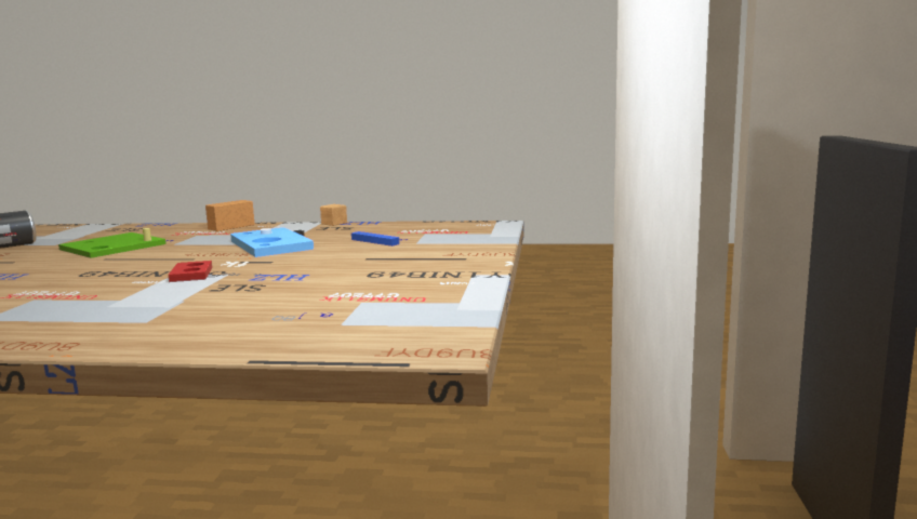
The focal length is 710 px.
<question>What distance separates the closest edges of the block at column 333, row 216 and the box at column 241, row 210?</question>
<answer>11.8 centimetres.</answer>
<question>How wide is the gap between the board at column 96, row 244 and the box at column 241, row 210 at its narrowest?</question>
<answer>10.4 centimetres.</answer>
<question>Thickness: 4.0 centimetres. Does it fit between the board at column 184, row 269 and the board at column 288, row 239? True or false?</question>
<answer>True.</answer>
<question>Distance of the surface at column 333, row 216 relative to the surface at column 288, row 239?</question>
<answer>17.8 centimetres.</answer>
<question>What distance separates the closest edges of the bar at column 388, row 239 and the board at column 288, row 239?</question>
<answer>6.9 centimetres.</answer>
